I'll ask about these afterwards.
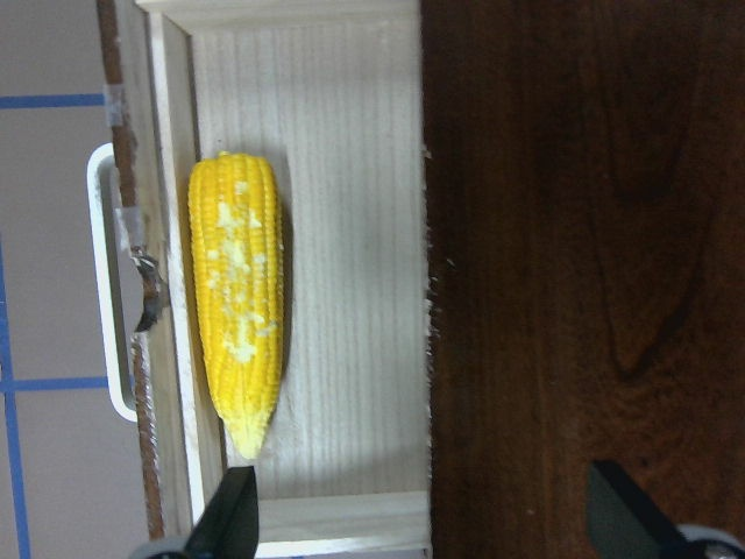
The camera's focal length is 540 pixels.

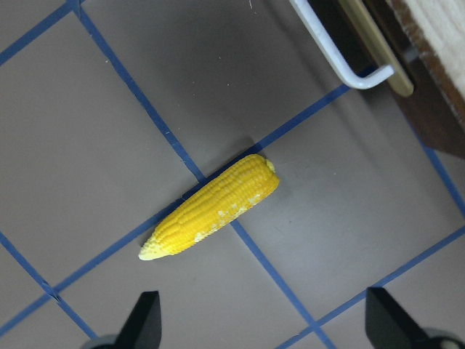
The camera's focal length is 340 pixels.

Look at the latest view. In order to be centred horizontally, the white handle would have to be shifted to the left.
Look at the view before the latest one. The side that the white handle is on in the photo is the left.
